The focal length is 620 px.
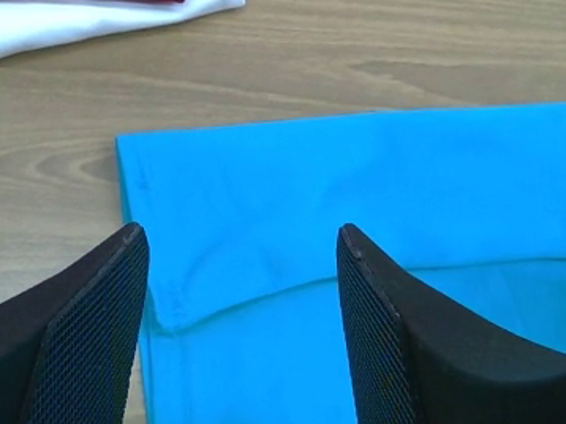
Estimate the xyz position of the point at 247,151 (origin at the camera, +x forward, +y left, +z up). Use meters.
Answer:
(0.355, 0.021, 0.035)

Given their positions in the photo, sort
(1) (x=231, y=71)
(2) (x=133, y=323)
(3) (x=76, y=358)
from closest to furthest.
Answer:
(3) (x=76, y=358) < (2) (x=133, y=323) < (1) (x=231, y=71)

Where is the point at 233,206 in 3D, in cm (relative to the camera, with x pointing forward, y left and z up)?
(34.6, 2.8, 0.4)

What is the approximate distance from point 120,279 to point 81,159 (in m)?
0.244

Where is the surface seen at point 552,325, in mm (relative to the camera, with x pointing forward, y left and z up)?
(382, -162, -67)

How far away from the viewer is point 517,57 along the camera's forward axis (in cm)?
43.9

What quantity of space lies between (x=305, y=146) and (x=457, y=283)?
12.2 centimetres

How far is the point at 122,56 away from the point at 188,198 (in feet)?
0.337

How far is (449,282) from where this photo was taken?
374 mm

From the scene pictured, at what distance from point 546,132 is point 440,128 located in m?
0.079

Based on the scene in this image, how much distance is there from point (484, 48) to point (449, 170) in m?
0.107

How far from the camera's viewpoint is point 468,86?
1.382 ft

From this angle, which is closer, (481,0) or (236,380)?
(236,380)

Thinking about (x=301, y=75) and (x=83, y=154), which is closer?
(x=83, y=154)

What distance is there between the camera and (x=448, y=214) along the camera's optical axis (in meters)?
0.382

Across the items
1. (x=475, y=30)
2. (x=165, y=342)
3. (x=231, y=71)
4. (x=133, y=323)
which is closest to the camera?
(x=133, y=323)

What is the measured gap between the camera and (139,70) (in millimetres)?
368

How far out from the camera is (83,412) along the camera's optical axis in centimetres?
9.8

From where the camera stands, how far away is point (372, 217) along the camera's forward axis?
369 mm

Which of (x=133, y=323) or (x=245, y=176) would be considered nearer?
(x=133, y=323)

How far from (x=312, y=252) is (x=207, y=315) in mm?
69

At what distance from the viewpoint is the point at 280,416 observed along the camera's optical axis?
0.331m

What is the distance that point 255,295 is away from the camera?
1.116 feet
